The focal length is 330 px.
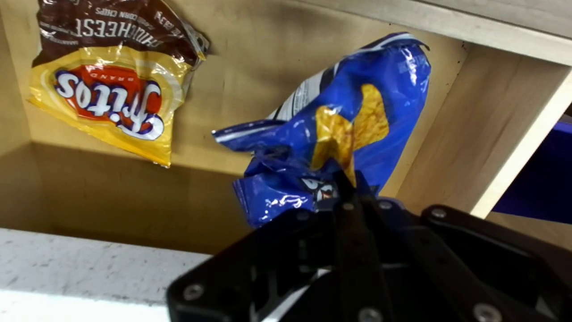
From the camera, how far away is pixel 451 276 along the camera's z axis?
3.26 inches

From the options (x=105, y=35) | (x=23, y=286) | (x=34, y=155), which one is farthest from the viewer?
(x=34, y=155)

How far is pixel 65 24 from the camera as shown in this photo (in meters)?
0.214

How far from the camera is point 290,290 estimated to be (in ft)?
0.384

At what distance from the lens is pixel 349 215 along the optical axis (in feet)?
0.397

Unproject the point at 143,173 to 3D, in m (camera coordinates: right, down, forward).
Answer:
(-0.133, 0.012, 0.301)

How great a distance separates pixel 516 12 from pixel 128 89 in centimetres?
22.9

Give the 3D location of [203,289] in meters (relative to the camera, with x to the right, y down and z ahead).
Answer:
(-0.022, 0.034, 0.087)

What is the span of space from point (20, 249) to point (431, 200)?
0.264 meters

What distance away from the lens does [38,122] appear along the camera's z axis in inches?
10.72

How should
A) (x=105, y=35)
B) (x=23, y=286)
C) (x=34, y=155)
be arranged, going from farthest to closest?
1. (x=34, y=155)
2. (x=105, y=35)
3. (x=23, y=286)

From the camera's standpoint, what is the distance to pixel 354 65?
14.3cm

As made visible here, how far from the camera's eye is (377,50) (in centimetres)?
14.4

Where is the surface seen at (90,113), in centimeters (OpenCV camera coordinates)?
(-14.8, -3.5, 24.7)

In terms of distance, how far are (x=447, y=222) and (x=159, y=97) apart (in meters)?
0.204

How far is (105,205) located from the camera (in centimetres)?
32.0

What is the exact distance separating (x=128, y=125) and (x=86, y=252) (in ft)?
0.338

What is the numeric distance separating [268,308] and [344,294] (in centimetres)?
3.9

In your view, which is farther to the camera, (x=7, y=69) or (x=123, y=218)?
(x=123, y=218)

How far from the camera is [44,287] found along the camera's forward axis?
0.162m

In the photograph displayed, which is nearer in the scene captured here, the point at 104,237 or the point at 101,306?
the point at 101,306

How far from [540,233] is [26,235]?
0.466 m
